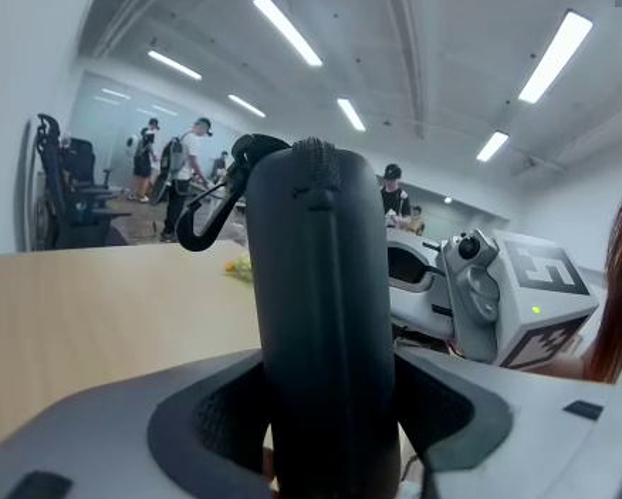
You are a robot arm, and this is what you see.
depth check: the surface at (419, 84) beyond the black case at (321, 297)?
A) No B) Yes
B

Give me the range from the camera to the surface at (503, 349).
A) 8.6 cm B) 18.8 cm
A

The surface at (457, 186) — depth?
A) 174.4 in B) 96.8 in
A

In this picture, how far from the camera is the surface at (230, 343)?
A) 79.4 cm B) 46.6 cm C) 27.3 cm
B

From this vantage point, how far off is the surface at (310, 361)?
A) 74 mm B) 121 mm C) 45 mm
A

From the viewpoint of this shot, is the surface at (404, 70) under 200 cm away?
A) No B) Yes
A

